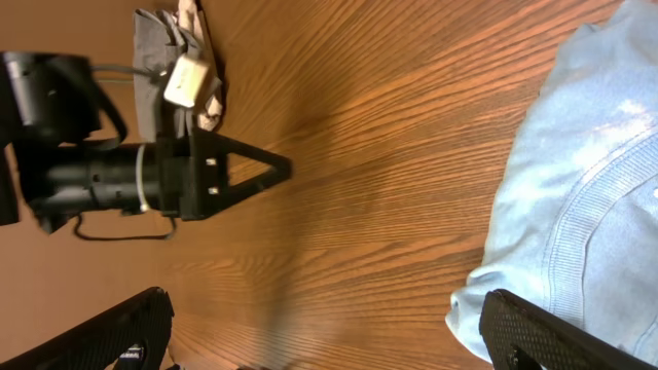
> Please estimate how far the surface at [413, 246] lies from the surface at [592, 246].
156 millimeters
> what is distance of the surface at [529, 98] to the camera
249 millimeters
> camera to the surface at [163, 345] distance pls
92 millimeters
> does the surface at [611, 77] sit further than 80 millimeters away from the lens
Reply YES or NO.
YES
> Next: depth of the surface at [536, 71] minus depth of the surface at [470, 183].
-40 millimeters
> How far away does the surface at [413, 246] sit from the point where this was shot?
332 millimeters
